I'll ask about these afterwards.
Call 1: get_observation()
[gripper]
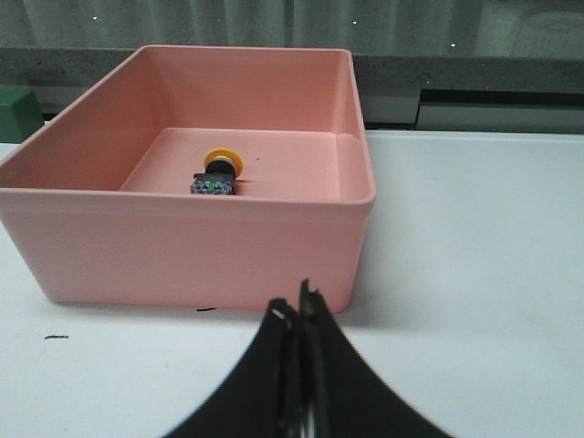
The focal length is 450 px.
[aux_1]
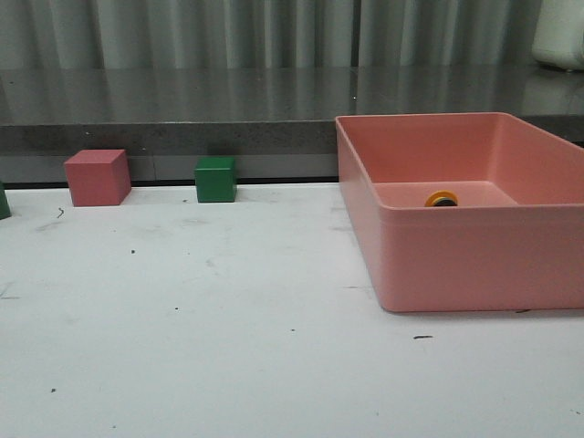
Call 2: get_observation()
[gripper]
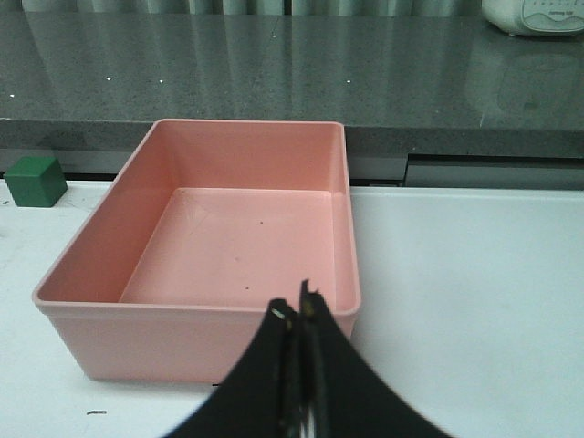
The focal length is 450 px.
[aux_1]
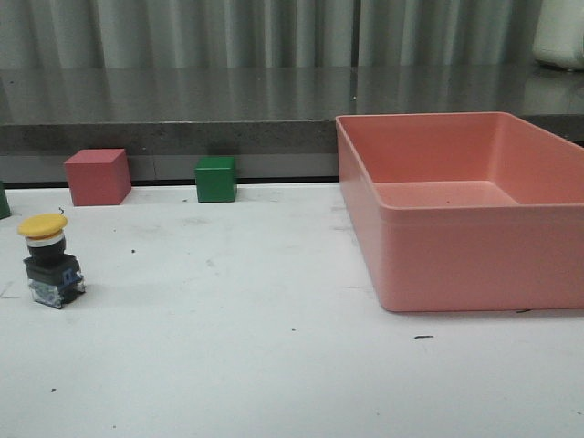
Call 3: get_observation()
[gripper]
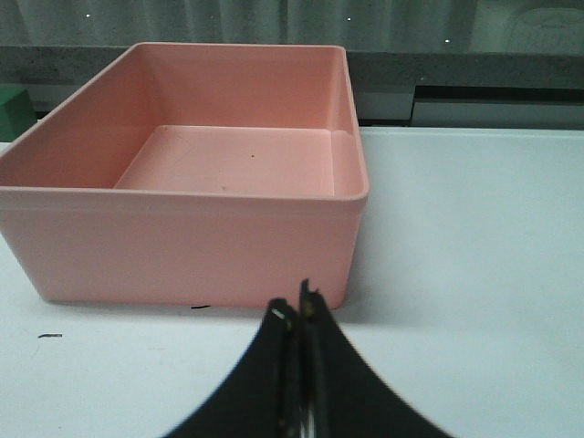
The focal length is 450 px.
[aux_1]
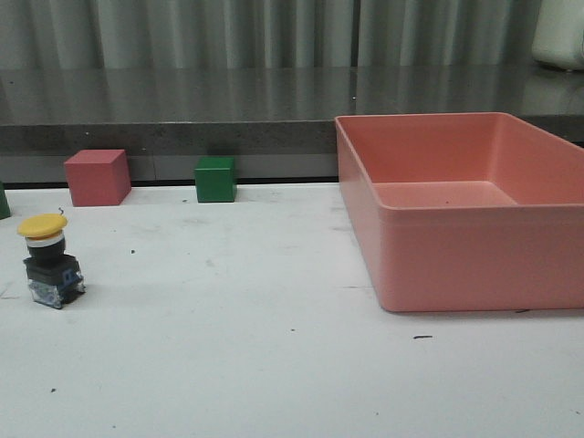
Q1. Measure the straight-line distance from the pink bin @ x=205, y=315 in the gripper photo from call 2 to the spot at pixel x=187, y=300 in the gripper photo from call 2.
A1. Around 5.6 in.

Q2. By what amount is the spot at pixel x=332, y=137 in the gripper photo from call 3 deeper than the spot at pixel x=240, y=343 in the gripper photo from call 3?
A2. The gap is 9.3 in.

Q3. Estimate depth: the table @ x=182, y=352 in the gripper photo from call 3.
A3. Looks like 11.5 in.

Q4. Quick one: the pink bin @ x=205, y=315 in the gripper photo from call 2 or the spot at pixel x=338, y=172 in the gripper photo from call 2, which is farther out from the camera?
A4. That would be the spot at pixel x=338, y=172 in the gripper photo from call 2.

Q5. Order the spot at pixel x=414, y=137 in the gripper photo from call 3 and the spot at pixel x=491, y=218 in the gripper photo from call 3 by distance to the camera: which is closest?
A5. It's the spot at pixel x=491, y=218 in the gripper photo from call 3.

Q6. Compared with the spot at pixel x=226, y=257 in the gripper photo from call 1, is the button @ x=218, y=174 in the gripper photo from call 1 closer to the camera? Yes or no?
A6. No

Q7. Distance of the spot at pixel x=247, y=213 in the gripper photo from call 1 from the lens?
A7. Maybe 10.3 in.

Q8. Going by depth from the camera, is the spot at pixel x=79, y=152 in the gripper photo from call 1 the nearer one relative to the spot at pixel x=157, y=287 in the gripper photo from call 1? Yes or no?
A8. No

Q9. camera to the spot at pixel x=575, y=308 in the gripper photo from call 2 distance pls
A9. It's about 17.8 in away.

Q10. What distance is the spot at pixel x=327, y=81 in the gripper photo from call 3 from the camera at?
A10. 20.7 in, roughly.

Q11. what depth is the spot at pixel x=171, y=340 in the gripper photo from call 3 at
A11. The spot at pixel x=171, y=340 in the gripper photo from call 3 sits about 11.8 in away.

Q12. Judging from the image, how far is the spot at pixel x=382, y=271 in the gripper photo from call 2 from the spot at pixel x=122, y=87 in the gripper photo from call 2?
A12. Just about 19.1 in.

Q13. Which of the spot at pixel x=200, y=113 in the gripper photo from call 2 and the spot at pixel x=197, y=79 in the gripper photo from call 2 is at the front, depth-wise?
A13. I'd say the spot at pixel x=200, y=113 in the gripper photo from call 2.

